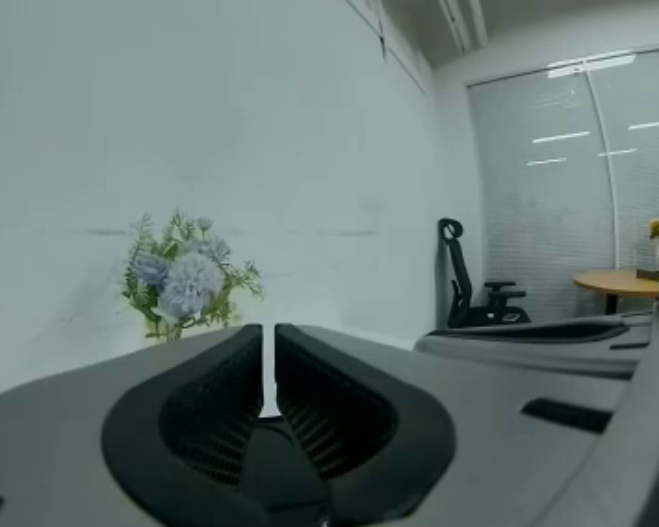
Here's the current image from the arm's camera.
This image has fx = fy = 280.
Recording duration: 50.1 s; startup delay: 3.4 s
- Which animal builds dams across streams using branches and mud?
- The beaver
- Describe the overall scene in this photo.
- A black gripper with ribbed inner surfaces reaches into view over a grey surface, with a bunch of pale blue flowers and greenery beyond it against a white wall. To the right, a black chair and a round wooden table stand near large glass panels. The room looks like an indoor office space.
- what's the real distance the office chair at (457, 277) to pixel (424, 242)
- Roughly 545 mm
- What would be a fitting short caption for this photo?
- Gripper view of an office corner
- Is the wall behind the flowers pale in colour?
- Yes, the wall behind the flowers is pale.
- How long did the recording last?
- The recording lasted 50.1 s.
